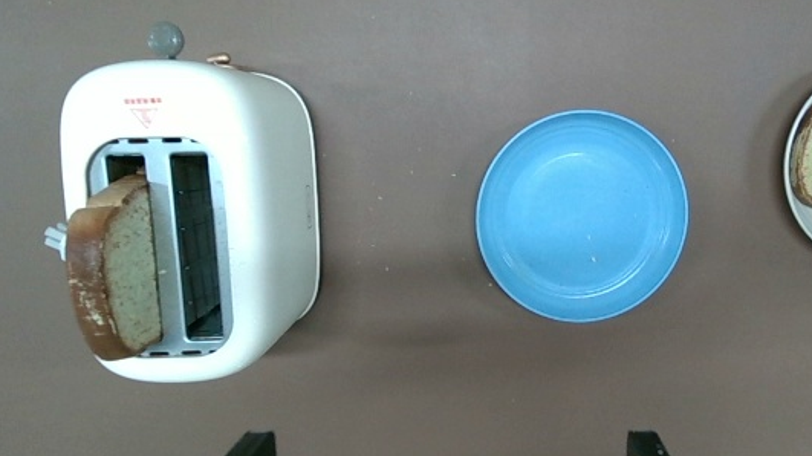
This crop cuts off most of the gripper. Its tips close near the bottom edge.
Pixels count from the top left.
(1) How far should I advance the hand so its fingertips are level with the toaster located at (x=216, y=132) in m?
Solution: Looks like 0.234 m.
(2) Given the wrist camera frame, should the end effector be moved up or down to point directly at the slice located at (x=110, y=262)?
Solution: Move up in the image.
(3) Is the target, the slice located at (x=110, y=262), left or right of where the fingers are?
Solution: From what I can see, left.
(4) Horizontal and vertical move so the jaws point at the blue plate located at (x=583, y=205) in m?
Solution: 0.097 m to the right and 0.039 m up.
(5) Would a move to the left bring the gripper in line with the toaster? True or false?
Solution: True
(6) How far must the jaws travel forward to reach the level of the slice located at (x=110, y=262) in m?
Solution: Approx. 0.184 m.
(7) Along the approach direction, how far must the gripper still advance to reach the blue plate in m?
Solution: Still 0.407 m.
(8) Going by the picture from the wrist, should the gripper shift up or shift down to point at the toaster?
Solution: Nudge it up.
